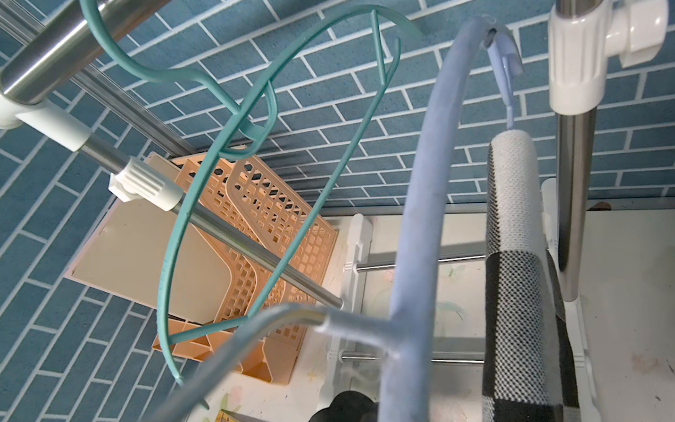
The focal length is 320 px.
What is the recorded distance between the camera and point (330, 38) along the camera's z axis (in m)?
0.441

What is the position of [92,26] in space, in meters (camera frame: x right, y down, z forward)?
(-0.124, -0.087, 0.197)

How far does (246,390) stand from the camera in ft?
2.129

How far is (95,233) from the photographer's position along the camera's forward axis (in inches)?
24.13

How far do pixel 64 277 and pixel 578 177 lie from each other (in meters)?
0.790

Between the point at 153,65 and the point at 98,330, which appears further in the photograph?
the point at 98,330

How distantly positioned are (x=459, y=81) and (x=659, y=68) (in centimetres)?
39.4

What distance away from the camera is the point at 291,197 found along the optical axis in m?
0.645

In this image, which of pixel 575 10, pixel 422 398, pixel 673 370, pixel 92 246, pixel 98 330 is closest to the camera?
pixel 422 398

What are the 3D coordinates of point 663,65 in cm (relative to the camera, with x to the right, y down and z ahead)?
(34.8, -14.7, 30.6)

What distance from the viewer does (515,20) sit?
336 mm

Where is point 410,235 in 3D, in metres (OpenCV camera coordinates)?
(0.017, 0.005, 0.070)

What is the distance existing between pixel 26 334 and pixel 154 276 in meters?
0.197

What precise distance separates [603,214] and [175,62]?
72.7 centimetres

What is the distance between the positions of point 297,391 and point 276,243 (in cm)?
26.1

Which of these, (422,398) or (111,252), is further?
(111,252)

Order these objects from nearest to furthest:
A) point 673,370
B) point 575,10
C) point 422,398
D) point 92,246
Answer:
1. point 422,398
2. point 575,10
3. point 673,370
4. point 92,246

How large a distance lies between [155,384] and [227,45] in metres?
0.663

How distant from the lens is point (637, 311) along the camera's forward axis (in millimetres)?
368

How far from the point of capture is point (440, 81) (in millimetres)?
93

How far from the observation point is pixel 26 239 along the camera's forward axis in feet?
1.998

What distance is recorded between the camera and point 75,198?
2.168ft

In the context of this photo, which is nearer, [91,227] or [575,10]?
[575,10]
